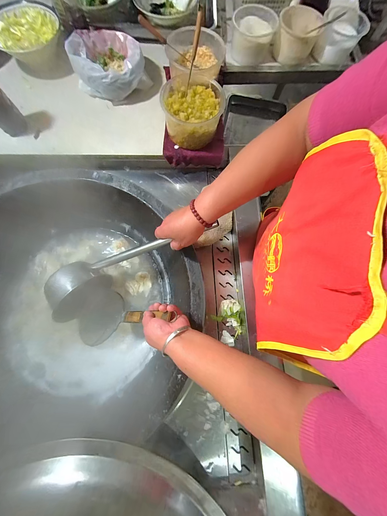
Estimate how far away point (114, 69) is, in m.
0.48
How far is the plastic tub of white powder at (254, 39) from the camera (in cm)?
58.8
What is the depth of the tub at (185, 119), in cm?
49.7
